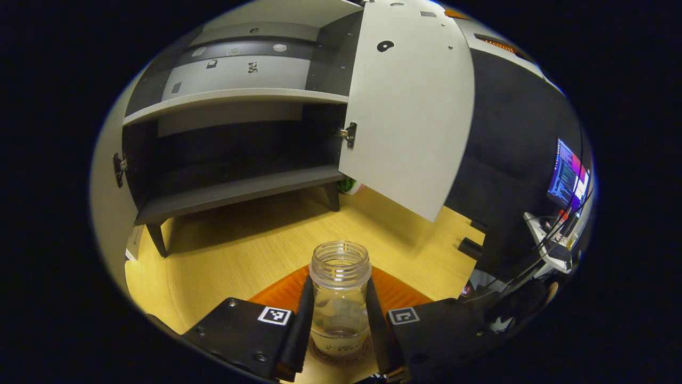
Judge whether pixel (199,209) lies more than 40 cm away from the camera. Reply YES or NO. NO
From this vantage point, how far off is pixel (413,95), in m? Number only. 0.197
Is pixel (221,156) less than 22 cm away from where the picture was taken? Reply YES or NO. NO
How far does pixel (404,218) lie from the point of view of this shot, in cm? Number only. 44.9
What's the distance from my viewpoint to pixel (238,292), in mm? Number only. 197
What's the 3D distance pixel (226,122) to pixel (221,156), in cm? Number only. 11.3
